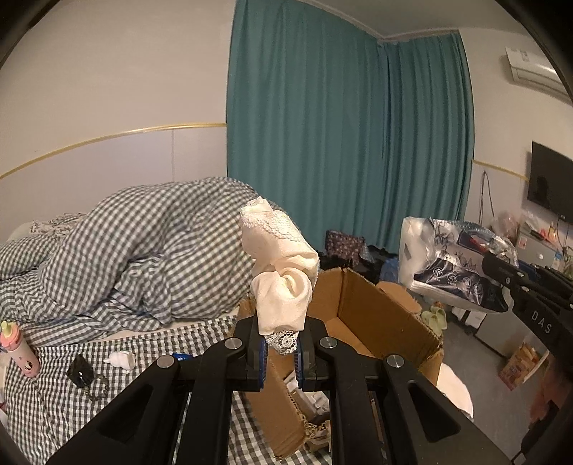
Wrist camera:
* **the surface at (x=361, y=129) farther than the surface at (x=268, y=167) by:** 23.4 cm
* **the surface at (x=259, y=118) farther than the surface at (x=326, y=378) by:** 124.6 cm
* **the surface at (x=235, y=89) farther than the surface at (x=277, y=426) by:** 92.7 cm
